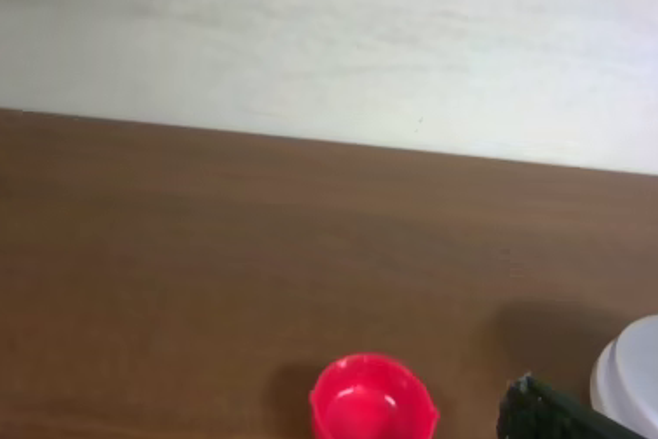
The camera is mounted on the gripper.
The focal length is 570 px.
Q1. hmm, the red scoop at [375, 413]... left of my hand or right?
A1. right

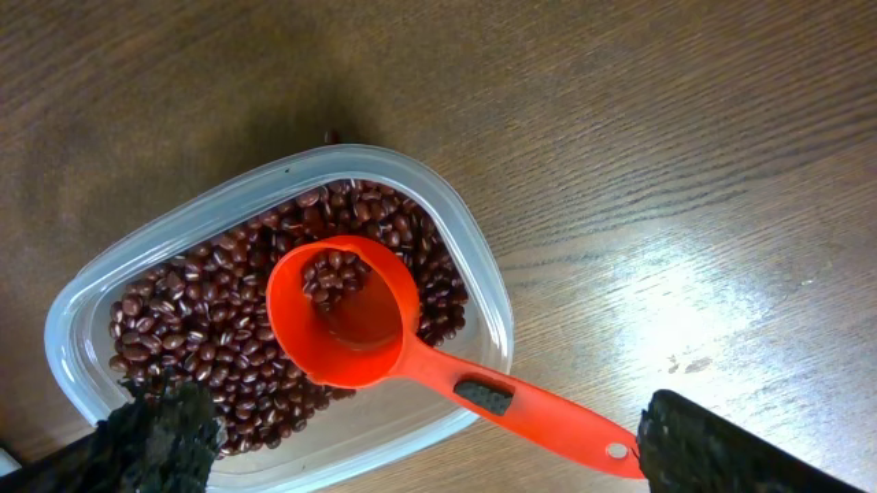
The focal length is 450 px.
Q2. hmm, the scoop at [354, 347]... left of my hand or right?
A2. left

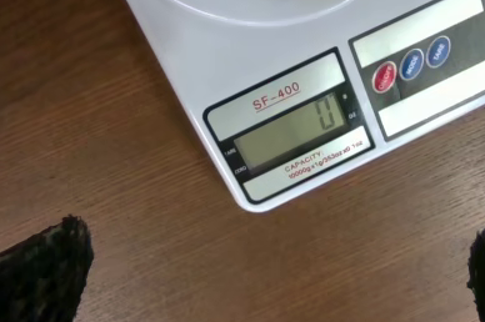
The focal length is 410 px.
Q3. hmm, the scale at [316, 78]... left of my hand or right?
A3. right

